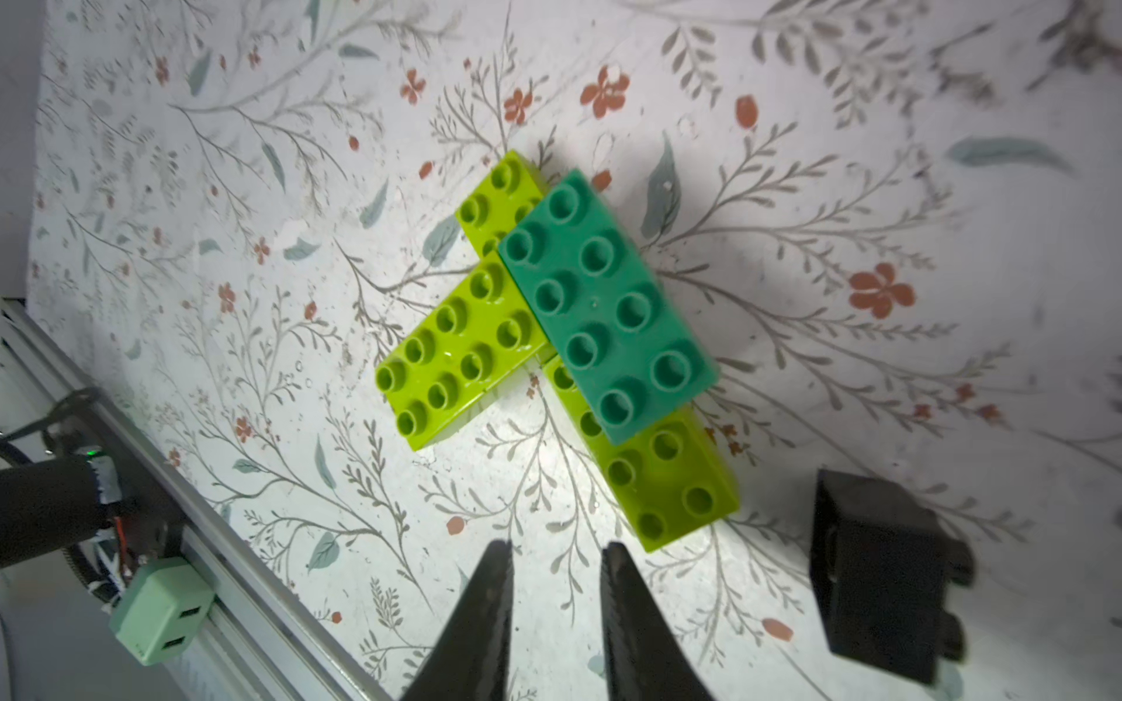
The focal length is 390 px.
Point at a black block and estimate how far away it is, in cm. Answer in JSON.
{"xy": [886, 561], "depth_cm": 8.5}
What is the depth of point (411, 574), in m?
0.190
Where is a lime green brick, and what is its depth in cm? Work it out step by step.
Pixel: (668, 475)
Edge pixels: (597, 461), (691, 408)
Size in pixels = sqrt((691 - 597)**2 + (461 - 408)**2) = 108 px
Real size ~ 3.2 cm
Depth = focal length * real size / size in pixels = 390 * 3.2 / 108 = 11.6 cm
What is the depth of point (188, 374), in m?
0.273
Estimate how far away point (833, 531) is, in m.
0.095
